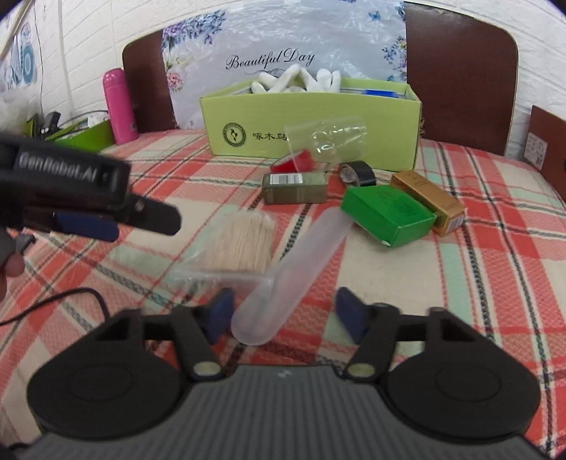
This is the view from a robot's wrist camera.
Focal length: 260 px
<question>Depth reading at the point at [92, 146]?
A) 19 inches
B) 10 inches</question>
<answer>A</answer>
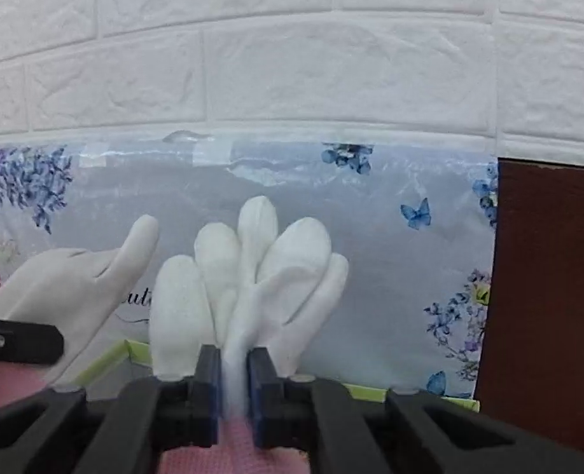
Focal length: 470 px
<question>Depth reading at the point at [151, 403]?
A) 3 inches
B) 7 inches</question>
<answer>A</answer>
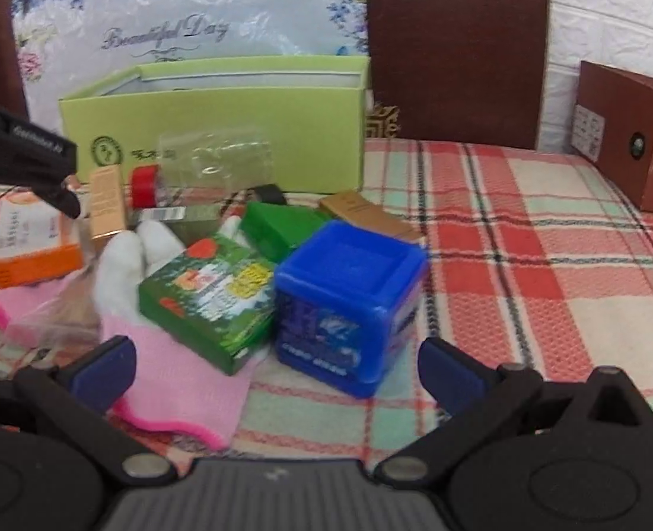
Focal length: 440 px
<question>Depth reading at the point at [277, 324]?
A) 8 inches
B) 12 inches
C) 5 inches
D) 18 inches</question>
<answer>A</answer>
